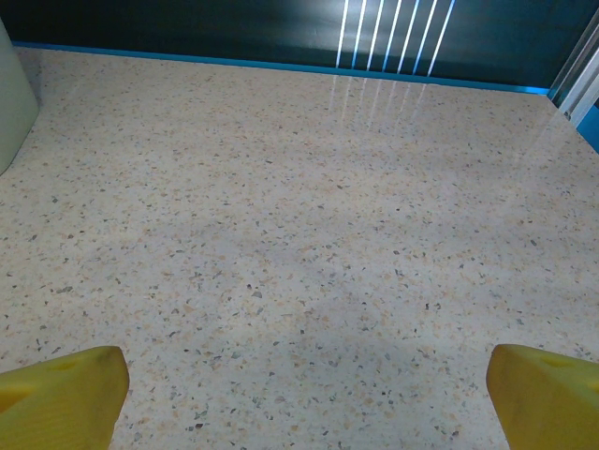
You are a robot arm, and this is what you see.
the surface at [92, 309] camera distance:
18.7 centimeters
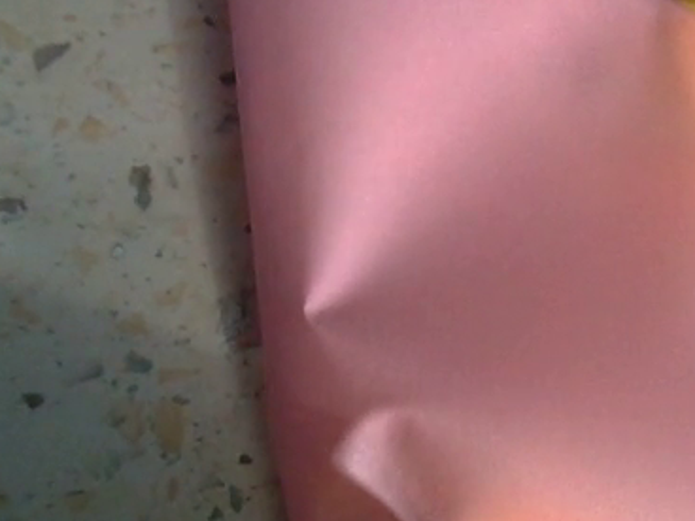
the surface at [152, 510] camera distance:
7.6 centimeters
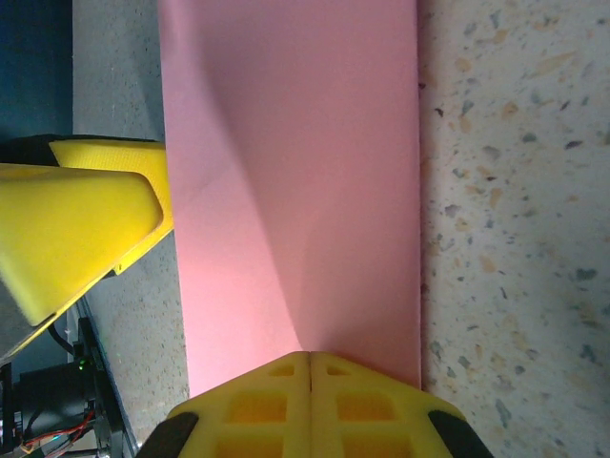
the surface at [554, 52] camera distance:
5.6 centimeters
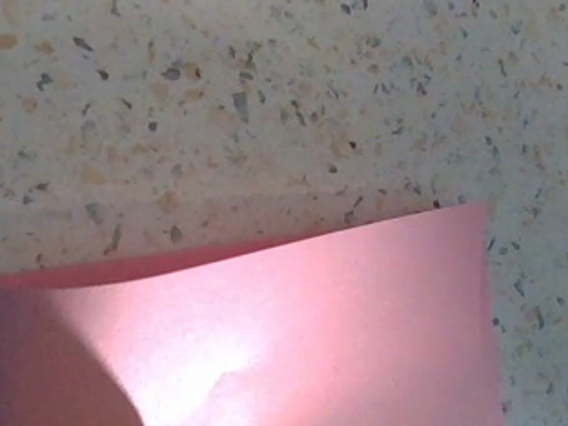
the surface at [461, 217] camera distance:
13.6 centimeters
